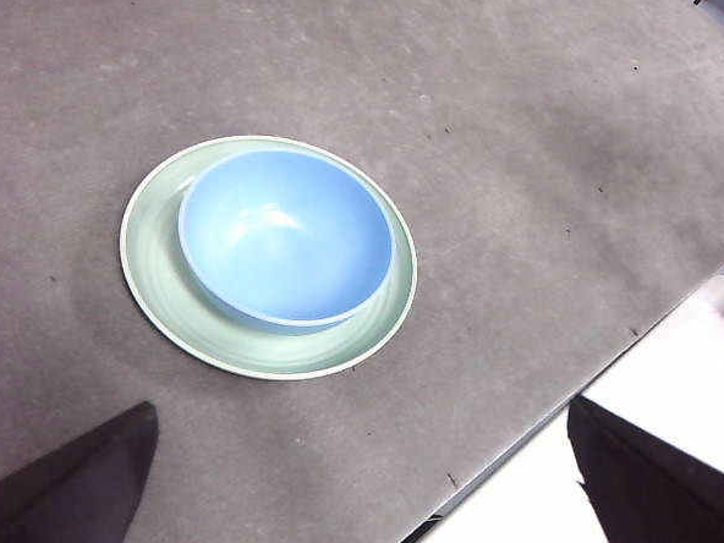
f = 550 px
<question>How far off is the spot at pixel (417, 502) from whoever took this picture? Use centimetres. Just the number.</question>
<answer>33.8</answer>
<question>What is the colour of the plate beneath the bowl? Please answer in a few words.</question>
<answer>Pale green.</answer>
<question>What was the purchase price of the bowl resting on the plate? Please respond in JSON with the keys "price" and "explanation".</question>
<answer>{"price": null, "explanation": "The price of the bowl cannot be determined from the photo."}</answer>
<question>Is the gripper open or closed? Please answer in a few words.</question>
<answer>The gripper is open.</answer>
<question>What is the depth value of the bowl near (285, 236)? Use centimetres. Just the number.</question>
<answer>41.1</answer>
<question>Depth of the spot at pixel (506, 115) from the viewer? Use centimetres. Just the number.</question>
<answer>58.2</answer>
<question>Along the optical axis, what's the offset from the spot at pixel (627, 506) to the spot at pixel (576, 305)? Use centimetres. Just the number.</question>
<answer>36.6</answer>
